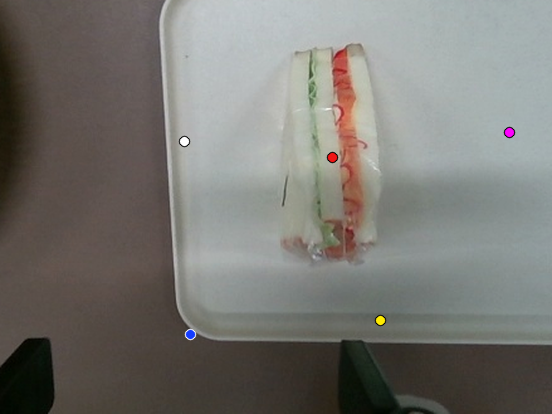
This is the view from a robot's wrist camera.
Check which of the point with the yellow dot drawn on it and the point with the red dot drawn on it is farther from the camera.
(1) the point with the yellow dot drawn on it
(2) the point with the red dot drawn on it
(1)

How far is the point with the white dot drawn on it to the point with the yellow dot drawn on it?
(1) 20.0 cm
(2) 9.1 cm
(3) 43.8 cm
(1)

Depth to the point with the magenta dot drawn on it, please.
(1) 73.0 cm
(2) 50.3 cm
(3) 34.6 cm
(3)

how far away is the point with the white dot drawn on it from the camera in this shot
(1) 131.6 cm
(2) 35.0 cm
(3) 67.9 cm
(2)

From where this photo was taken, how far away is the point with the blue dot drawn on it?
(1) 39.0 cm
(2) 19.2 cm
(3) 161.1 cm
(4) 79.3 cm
(1)

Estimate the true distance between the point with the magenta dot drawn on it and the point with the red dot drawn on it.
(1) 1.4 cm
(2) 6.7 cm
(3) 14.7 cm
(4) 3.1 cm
(3)

